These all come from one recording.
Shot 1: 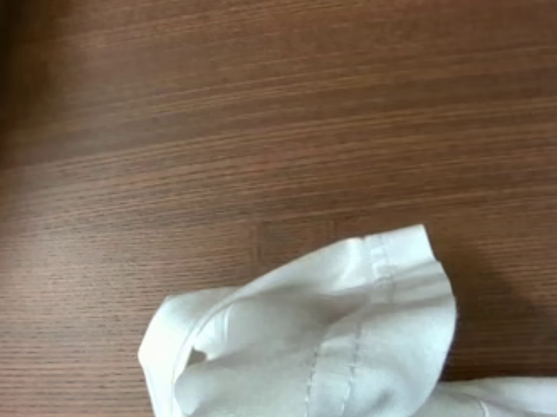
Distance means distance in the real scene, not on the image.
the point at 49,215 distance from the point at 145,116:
7.0 cm.
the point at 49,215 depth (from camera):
27.2 cm.
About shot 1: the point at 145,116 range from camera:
27.6 cm.
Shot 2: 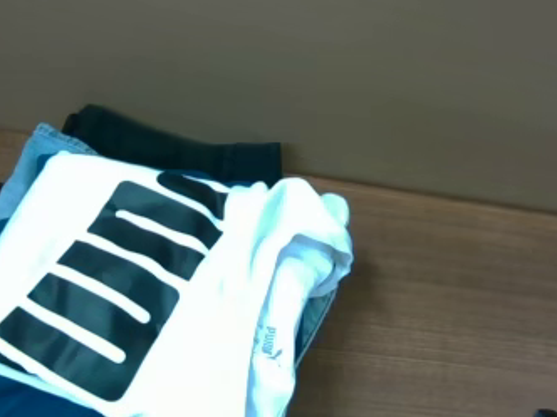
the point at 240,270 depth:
34.6 cm.
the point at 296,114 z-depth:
48.6 cm.
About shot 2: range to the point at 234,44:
43.0 cm.
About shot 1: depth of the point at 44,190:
27.5 cm.
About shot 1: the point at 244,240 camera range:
25.9 cm.
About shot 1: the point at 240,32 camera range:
27.9 cm.
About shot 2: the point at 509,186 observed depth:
52.3 cm.
